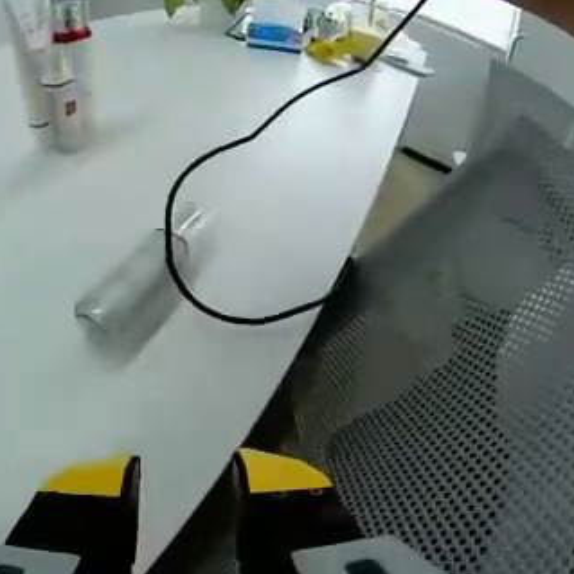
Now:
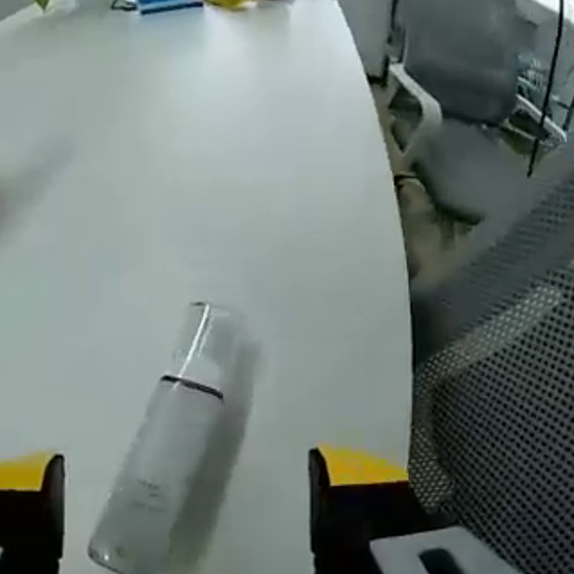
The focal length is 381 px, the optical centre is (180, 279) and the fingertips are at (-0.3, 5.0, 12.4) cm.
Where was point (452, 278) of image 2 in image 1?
[367, 255]
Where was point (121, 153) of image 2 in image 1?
[191, 131]
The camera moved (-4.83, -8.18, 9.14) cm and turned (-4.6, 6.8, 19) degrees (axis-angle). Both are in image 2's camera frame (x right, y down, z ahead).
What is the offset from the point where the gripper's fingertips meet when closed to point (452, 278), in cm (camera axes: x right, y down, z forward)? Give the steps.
Match in image 1: (367, 255)
Lens distortion: too large to triangulate
Depth ≈ 17.3 cm
Right of the camera ≈ 15.2 cm
Down from the camera ≈ -0.1 cm
Offset = (right, down, depth) - fingertips = (15.2, -0.1, 17.3) - (-0.3, 5.0, 12.4) = (15.5, -5.1, 4.9) cm
Between the fingers? no
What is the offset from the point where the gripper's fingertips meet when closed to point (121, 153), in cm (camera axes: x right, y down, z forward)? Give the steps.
Match in image 1: (191, 131)
Lens distortion: too large to triangulate
Depth ≈ 30.9 cm
Right of the camera ≈ -5.0 cm
Down from the camera ≈ -10.7 cm
Offset = (right, down, depth) - fingertips = (-5.0, -10.7, 30.9) - (-0.3, 5.0, 12.4) = (-4.7, -15.7, 18.5) cm
Between the fingers? no
